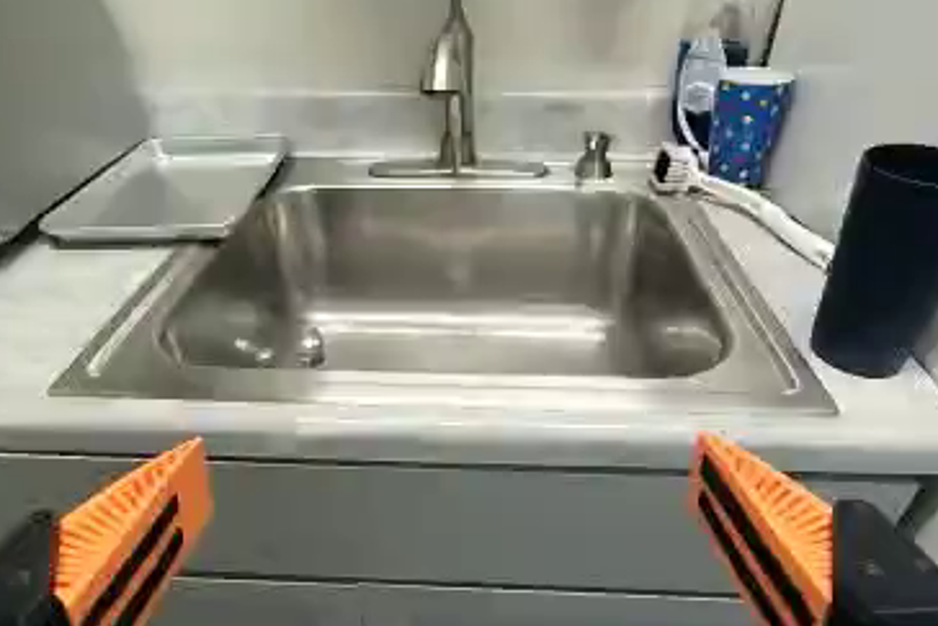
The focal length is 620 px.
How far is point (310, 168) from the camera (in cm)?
92.1
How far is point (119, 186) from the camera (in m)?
0.835
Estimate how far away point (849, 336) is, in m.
0.499
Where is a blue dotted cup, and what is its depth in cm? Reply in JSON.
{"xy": [756, 94], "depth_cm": 74.1}
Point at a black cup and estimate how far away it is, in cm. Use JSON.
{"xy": [921, 202], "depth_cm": 41.7}
